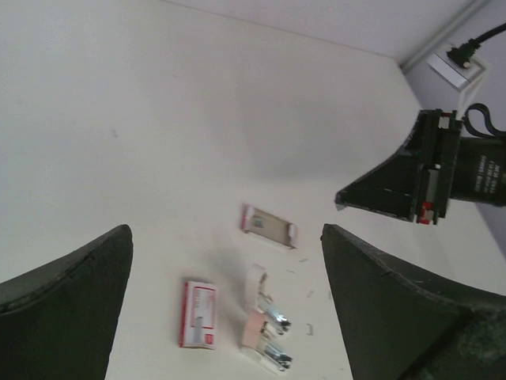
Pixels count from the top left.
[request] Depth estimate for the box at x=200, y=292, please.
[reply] approx. 37.2 centimetres
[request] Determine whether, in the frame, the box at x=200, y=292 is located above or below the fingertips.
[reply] below
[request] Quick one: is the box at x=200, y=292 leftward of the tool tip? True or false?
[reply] true
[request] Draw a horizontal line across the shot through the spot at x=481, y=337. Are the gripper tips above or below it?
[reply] above
